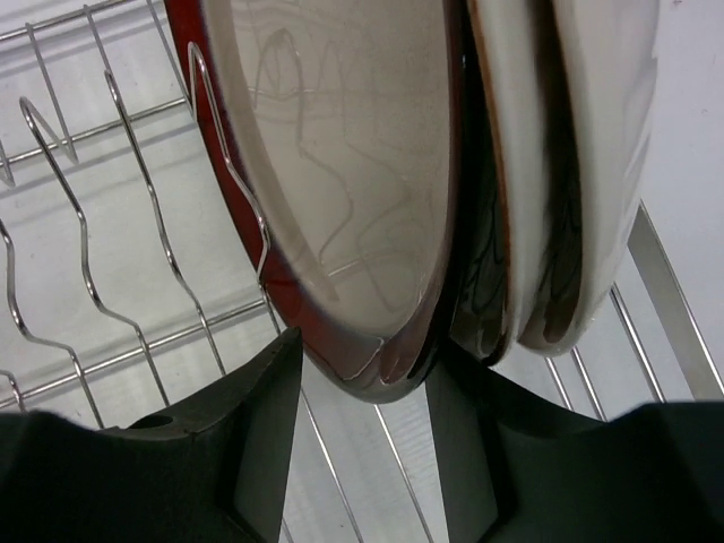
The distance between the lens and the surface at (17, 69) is 24.0 centimeters.
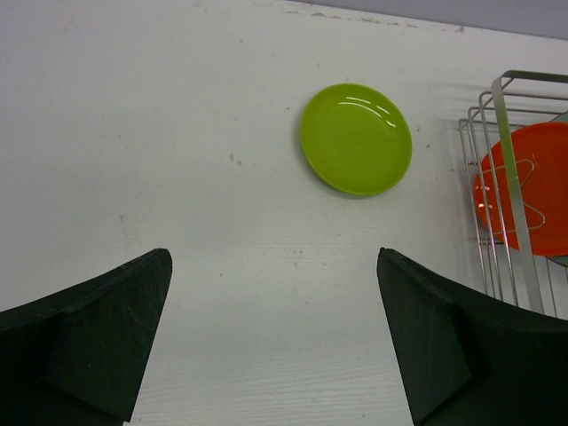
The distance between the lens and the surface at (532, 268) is 34.0 centimeters.
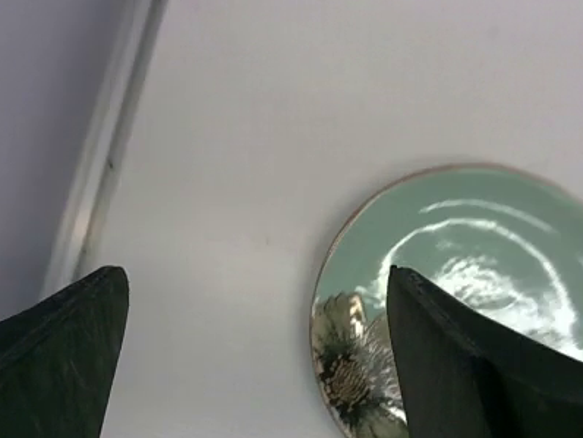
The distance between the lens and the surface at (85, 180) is 38.2 centimeters.
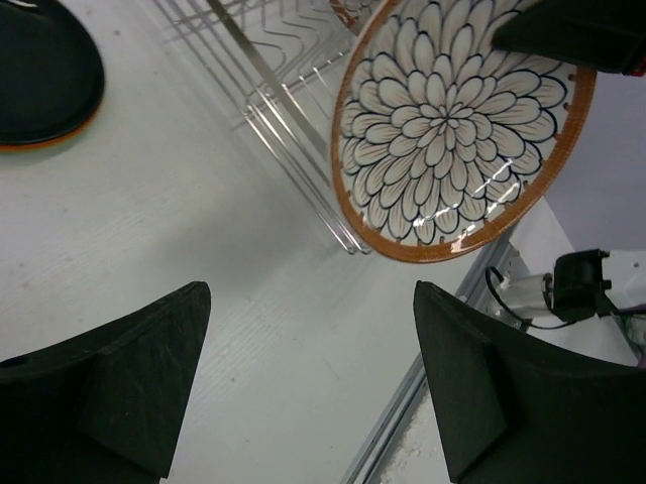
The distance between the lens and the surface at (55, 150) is 31.9 centimeters.
